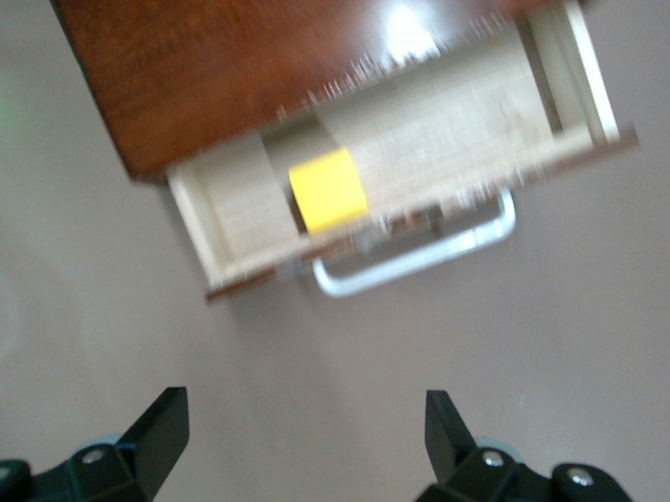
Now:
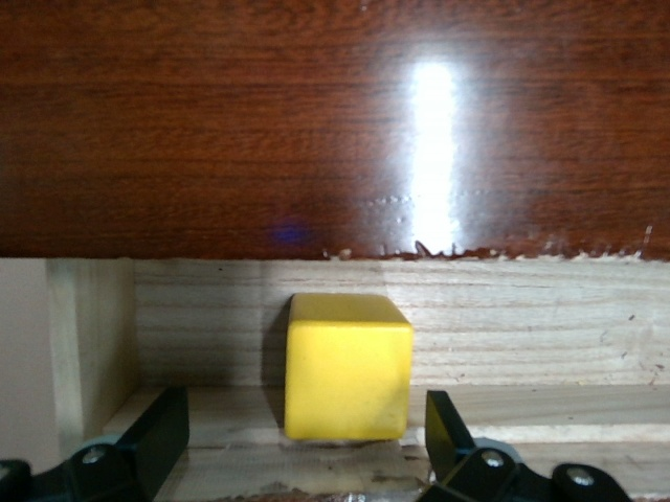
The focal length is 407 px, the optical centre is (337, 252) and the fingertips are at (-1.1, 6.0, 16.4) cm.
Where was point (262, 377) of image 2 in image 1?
[297, 228]
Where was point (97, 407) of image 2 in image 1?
[218, 257]
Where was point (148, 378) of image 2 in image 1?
[238, 251]
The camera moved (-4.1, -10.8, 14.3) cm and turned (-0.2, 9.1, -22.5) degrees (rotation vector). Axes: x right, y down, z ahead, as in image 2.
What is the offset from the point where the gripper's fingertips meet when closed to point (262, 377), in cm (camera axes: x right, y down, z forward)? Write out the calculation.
Same point in image 1: (297, 228)
Lens distortion: small
Without the rotation = (297, 228) rotated by (0.2, -9.1, 22.5) degrees = (245, 199)
Parallax in y = 199 - 377 = -178 px
Pixels from centre = 199 - 252 = -53 px
Depth = (focal length * move down - pixels from centre * move ahead) / parallax = (407 * (-10.8) - (-53) * 14.3) / (-178) = (-4395.6 - (-757.9)) / (-178) = -3637.7 / (-178) = 20.4 cm
Right of the camera = (x - centre x) * depth / focal length = (262 - 337) * 20.4 / 407 = -3.8 cm
Down from the camera = (y - centre y) * depth / focal length = (377 - 252) * 20.4 / 407 = 6.3 cm
From the fingertips = (right, down, depth) - fingertips = (-3.8, 6.3, 20.4) - (-1.1, 6.0, 16.4) = (-2.7, 0.3, 4.0) cm
Between the fingers? no
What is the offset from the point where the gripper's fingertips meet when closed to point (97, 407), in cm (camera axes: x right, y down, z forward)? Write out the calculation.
Same point in image 1: (218, 257)
Lens distortion: small
Without the rotation = (218, 257) rotated by (0.2, -9.1, 22.5) degrees = (154, 194)
Parallax in y = 194 - 407 = -213 px
Pixels from centre = 194 - 252 = -58 px
Depth = (focal length * move down - pixels from centre * move ahead) / parallax = (407 * (-10.8) - (-58) * 14.3) / (-213) = (-4395.6 - (-829.4)) / (-213) = -3566.2 / (-213) = 16.7 cm
Right of the camera = (x - centre x) * depth / focal length = (97 - 337) * 16.7 / 407 = -9.8 cm
Down from the camera = (y - centre y) * depth / focal length = (407 - 252) * 16.7 / 407 = 6.4 cm
From the fingertips = (right, down, depth) - fingertips = (-9.8, 6.4, 16.7) - (-1.1, 6.0, 16.4) = (-8.7, 0.4, 0.3) cm
Between the fingers? no
